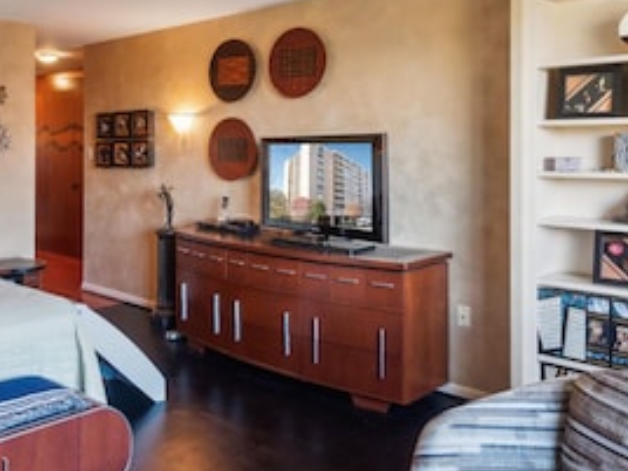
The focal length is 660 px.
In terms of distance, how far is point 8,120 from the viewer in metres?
4.90

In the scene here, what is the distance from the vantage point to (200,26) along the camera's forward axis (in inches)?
204

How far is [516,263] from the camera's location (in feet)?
12.0

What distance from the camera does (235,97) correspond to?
5.03 m

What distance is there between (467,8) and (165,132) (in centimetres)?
267

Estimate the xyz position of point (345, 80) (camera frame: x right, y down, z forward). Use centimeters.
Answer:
(18, -104, 450)

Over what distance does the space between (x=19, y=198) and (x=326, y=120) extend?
2.58m

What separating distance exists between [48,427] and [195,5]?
3.28 meters

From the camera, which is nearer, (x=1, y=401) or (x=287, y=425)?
(x=1, y=401)

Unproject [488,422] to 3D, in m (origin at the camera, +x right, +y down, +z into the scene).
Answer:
(0.49, 0.56, 2.32)

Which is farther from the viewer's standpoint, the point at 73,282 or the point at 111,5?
the point at 73,282

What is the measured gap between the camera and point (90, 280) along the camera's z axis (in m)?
6.32

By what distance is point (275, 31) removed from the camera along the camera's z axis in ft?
15.7

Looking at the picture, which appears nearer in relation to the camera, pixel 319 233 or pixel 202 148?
pixel 319 233

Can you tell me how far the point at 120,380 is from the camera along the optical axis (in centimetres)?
402

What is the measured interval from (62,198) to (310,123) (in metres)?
5.00

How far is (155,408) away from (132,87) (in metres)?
3.13

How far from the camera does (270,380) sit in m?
4.39

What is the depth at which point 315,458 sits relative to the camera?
3.34 m

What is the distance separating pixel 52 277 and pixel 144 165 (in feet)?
6.98

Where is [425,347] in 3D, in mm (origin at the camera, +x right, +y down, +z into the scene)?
(551, 597, 4061)

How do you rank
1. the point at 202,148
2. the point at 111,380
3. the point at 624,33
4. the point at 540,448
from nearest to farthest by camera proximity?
the point at 540,448 → the point at 624,33 → the point at 111,380 → the point at 202,148

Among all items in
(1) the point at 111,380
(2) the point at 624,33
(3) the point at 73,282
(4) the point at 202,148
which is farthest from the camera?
(3) the point at 73,282
